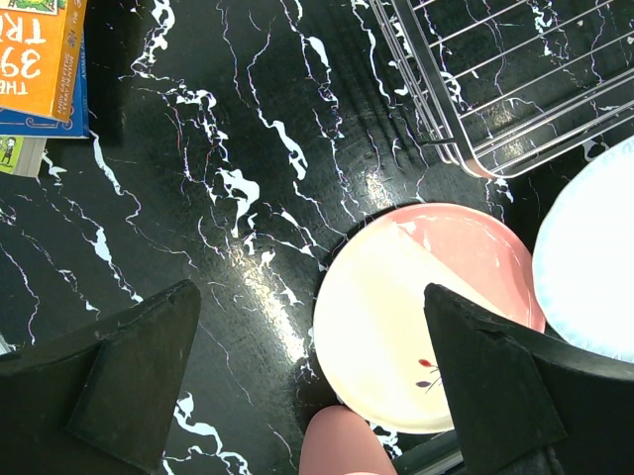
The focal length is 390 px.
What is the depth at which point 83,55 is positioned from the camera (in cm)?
27.5

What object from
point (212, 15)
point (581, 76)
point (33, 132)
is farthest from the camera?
point (581, 76)

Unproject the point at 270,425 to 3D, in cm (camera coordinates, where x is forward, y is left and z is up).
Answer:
(35.1, 4.3, -16.8)

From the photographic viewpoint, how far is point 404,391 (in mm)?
348

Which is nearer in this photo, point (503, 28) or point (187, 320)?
point (187, 320)

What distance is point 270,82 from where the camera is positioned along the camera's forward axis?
0.313 m

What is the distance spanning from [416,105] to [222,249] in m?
0.196

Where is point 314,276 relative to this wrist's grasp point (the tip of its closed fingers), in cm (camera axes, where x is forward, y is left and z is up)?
(18.7, 0.2, -1.1)

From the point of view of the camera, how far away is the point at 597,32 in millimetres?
329

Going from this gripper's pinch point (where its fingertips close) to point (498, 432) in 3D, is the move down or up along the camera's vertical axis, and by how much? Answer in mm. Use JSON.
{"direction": "down", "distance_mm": 26}

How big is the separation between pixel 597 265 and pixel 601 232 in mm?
32

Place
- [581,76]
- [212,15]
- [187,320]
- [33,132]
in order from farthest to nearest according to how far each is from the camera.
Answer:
1. [581,76]
2. [212,15]
3. [33,132]
4. [187,320]

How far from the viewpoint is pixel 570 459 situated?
0.225 feet

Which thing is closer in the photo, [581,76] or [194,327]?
[194,327]

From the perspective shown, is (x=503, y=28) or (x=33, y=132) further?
(x=503, y=28)

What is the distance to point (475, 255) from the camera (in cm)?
33.9

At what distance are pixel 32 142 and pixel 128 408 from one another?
28.7cm

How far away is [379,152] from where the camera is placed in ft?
1.075

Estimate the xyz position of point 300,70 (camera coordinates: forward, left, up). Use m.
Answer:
(0.314, 0.015, 0.139)

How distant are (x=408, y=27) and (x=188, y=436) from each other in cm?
36.6

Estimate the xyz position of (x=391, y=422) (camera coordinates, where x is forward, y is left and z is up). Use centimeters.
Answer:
(35.2, -6.7, -16.6)

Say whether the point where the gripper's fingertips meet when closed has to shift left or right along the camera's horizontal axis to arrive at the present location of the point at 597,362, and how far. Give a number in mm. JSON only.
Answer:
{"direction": "right", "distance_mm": 56}

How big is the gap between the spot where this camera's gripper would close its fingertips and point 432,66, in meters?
0.148

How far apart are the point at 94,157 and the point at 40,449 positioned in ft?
0.972

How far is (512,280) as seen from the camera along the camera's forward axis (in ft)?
1.128

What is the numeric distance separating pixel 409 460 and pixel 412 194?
25.6cm

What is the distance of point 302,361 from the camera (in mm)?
345
